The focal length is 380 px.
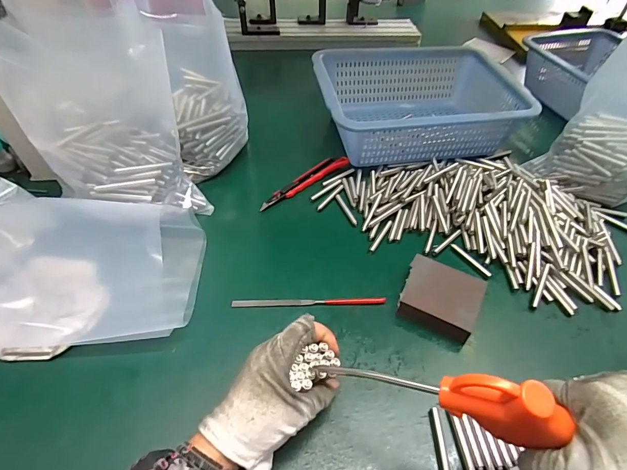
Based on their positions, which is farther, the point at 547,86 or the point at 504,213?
the point at 547,86

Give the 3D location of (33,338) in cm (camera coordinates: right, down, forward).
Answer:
(-25.3, 9.4, 37.3)

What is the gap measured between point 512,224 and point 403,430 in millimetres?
281

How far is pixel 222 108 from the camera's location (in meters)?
0.514

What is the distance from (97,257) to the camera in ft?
1.337

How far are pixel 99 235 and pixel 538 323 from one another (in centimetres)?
47.2

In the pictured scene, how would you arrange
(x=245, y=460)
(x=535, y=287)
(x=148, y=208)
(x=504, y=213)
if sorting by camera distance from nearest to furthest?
1. (x=245, y=460)
2. (x=148, y=208)
3. (x=535, y=287)
4. (x=504, y=213)

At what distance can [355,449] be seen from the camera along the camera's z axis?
30.8cm

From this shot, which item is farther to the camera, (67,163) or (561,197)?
(561,197)

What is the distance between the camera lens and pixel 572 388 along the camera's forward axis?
0.670 ft

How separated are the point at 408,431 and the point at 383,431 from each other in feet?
0.071

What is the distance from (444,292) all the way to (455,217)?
0.135 metres

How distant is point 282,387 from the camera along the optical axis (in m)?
0.283

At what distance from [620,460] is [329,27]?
3.175ft

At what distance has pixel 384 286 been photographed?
0.418 meters

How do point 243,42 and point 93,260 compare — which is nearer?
point 93,260

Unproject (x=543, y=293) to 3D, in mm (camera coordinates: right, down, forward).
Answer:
(260, 67, 402)

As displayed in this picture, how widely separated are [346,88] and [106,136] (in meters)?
0.394

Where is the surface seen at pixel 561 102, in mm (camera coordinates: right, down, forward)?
(466, -248, 664)

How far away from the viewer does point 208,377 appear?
35.6 cm

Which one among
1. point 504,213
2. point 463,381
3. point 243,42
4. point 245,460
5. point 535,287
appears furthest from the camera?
point 243,42

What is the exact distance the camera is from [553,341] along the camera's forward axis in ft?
1.246

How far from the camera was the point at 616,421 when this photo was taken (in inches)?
7.01
